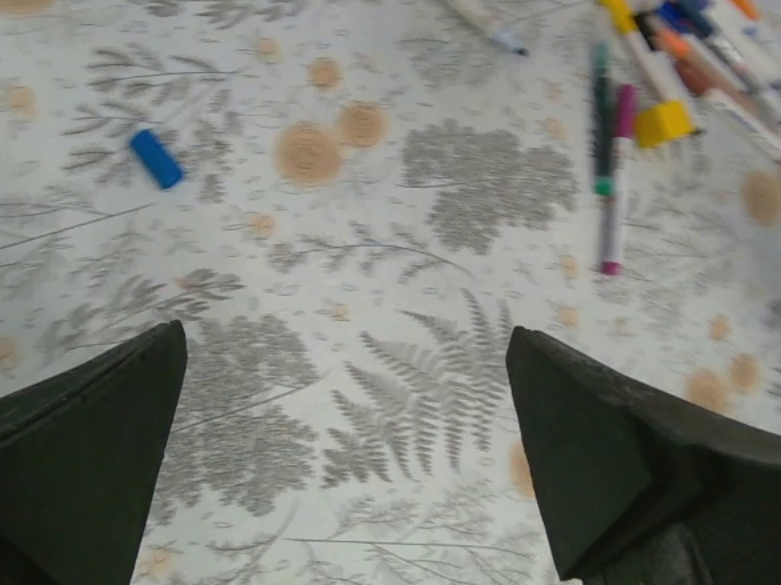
Estimate the left/right move needed to align the gripper with the stubby blue cap at column 165, row 171.
1: right: 9.9 cm
2: left: 9.9 cm
2
Left or right of the gripper: the magenta cap at column 628, row 92?
1: right
2: left
1
How much does the wrist need to advance for the fingertips to be even with the stubby blue cap at column 165, row 171?
1: 15.6 cm
2: 7.1 cm
1
Can you tell how far the magenta cap at column 628, row 92 is from the camera?
1: 10.8 cm
2: 21.1 cm
3: 41.2 cm
3
